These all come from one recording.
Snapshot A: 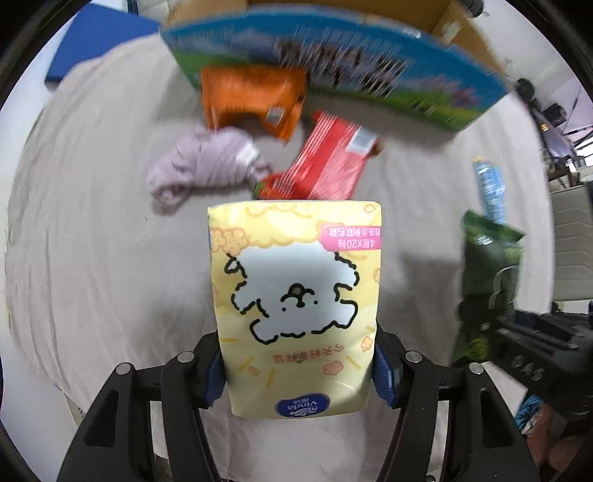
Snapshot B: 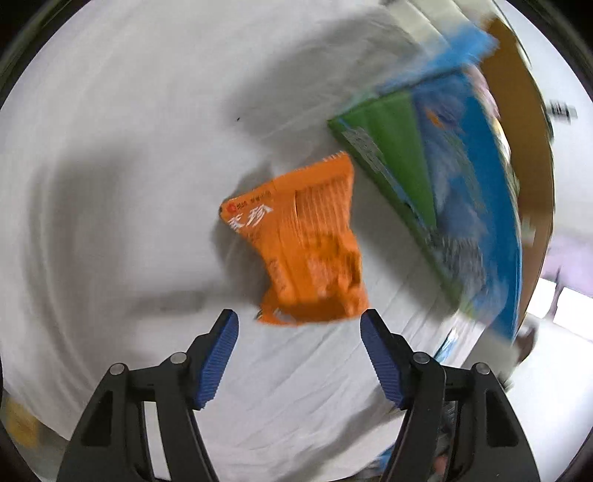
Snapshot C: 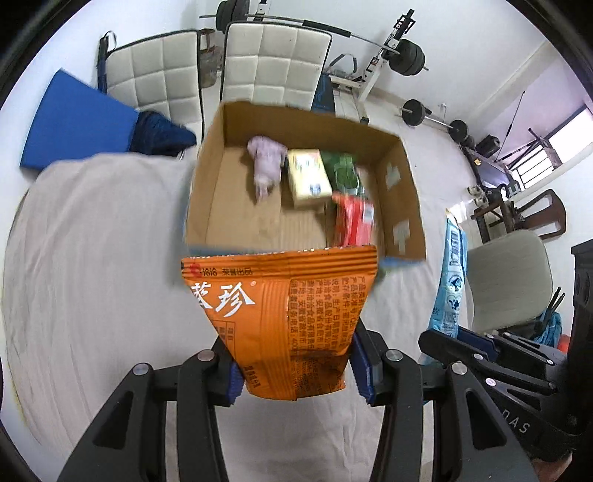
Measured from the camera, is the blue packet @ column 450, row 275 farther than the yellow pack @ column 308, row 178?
No.
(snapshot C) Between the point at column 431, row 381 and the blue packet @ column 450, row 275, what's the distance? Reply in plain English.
The distance from the point at column 431, row 381 to the blue packet @ column 450, row 275 is 10.7 cm.
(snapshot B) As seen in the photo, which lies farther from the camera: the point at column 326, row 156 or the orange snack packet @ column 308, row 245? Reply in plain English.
As for the point at column 326, row 156 and the orange snack packet @ column 308, row 245, the farther away is the point at column 326, row 156.
